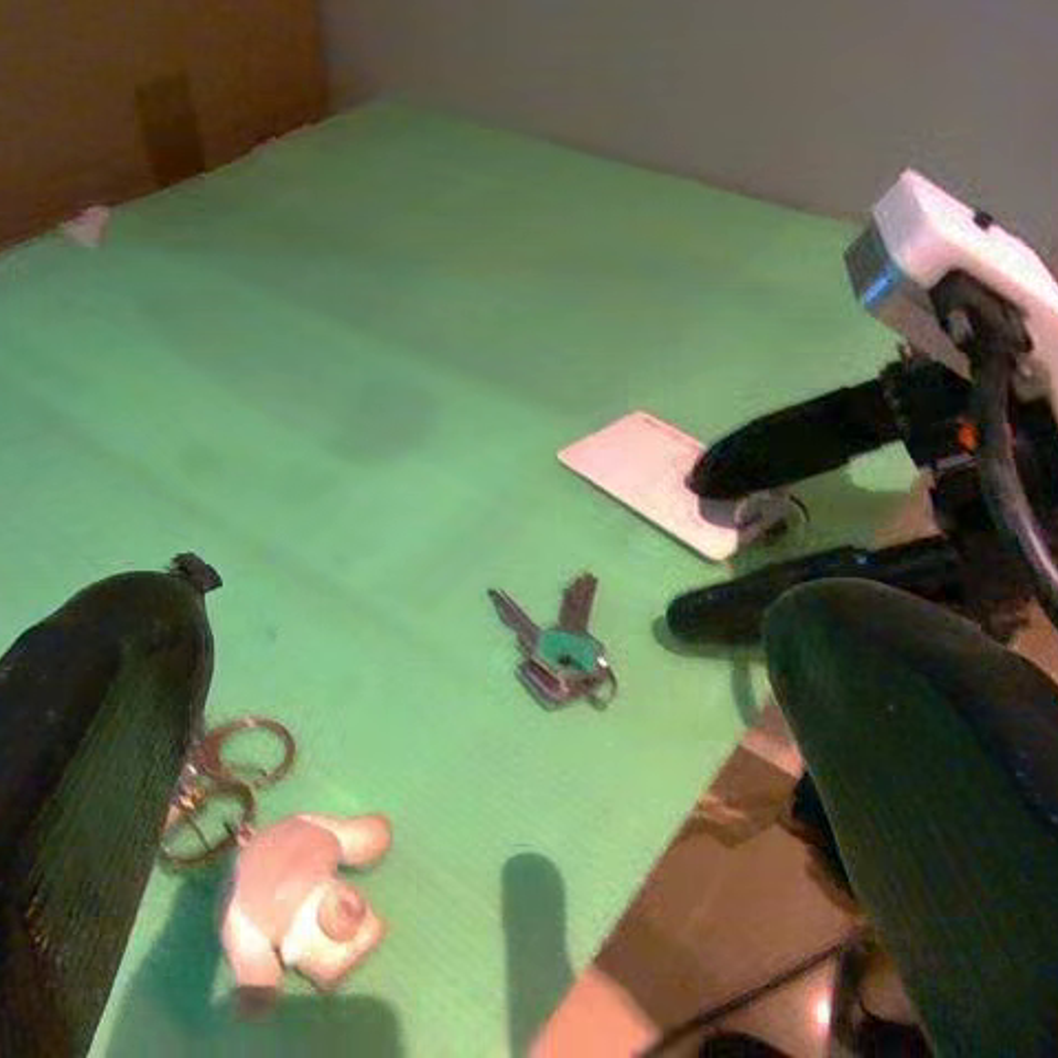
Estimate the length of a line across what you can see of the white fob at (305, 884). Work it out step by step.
True size ≈ 3.9 cm
Opposite edges: (299, 973), (311, 815)
Size in pixels = √((311 − 299)² + (973 − 815)²) = 158 px
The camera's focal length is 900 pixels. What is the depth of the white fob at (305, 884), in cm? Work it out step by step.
Distance from the camera = focal length × true size ÷ size in pixels = 900 × 3.9 ÷ 158 = 22.2 cm
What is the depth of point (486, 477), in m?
0.362
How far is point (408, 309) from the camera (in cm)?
45.7
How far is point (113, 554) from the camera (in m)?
0.332
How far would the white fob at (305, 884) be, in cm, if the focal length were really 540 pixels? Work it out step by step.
Distance from the camera = focal length × true size ÷ size in pixels = 540 × 3.9 ÷ 158 = 13.3 cm
